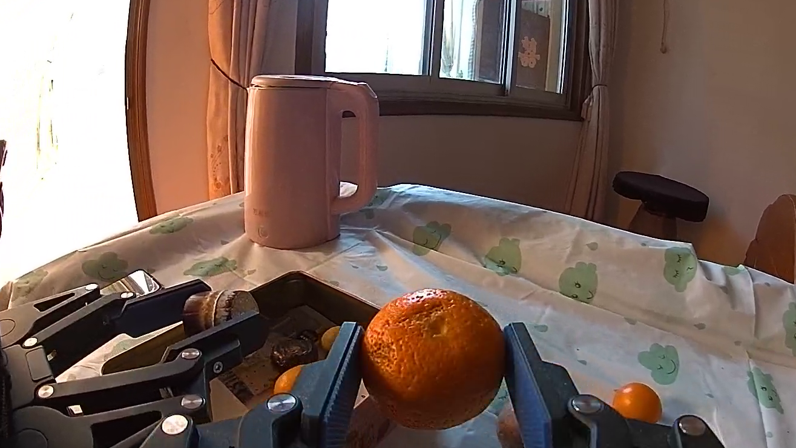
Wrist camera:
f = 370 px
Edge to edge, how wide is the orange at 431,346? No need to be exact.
Around 41 millimeters, I'd say.
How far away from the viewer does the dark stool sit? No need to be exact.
It's roughly 1669 millimeters from the lens.
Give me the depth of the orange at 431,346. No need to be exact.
Depth: 98 millimeters.
